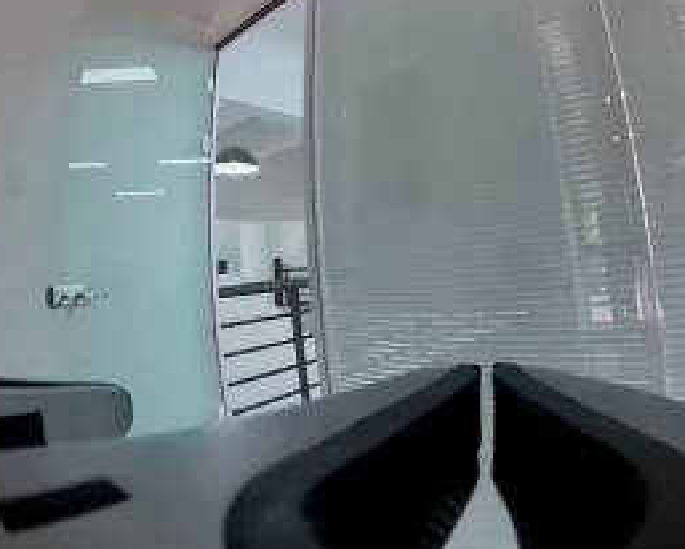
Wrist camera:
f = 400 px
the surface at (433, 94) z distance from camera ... 113 cm
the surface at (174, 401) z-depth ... 221 cm
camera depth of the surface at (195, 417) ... 226 cm
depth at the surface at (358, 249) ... 141 cm
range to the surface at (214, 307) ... 229 cm
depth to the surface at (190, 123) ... 217 cm
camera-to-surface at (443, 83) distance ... 110 cm
